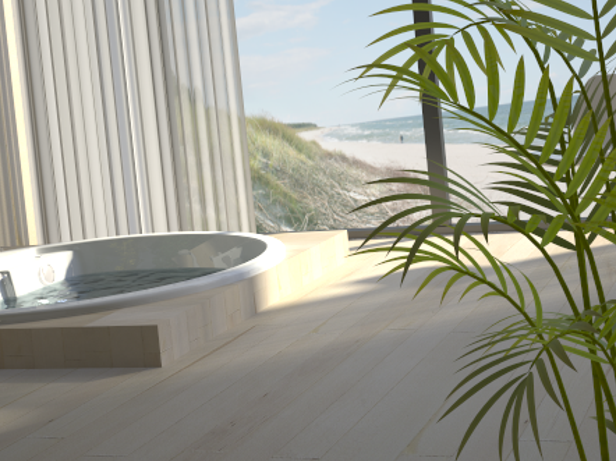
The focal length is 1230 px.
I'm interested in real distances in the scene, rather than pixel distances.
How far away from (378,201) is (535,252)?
3469mm

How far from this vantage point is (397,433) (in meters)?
2.81

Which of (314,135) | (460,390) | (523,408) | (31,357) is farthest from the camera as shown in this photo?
(314,135)

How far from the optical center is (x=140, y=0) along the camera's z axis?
586cm

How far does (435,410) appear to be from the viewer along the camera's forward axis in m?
2.96

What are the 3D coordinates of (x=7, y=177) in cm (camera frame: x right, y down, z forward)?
(-145, -26, 608)

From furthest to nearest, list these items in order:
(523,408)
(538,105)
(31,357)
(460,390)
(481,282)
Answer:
(31,357)
(460,390)
(523,408)
(481,282)
(538,105)

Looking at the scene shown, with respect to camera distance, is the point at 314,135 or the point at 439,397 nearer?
the point at 439,397

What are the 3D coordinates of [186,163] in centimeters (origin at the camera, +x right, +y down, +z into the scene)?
(-57, -32, 585)

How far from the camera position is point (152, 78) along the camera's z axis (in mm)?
5849

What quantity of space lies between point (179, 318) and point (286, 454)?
111 centimetres

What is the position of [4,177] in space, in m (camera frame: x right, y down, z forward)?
(-1.46, -0.26, 6.06)

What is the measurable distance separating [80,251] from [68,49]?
3.72 feet

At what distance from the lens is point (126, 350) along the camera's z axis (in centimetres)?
372

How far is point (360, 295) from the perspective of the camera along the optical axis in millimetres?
4408

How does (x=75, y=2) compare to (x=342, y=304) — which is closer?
(x=342, y=304)

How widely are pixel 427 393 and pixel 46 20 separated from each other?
365cm

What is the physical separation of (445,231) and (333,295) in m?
1.25

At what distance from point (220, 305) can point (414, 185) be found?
1183cm

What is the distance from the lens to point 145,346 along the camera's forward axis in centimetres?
369

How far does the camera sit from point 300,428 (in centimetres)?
294

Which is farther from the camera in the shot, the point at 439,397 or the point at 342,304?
the point at 342,304

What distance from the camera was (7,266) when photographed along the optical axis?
5157 millimetres
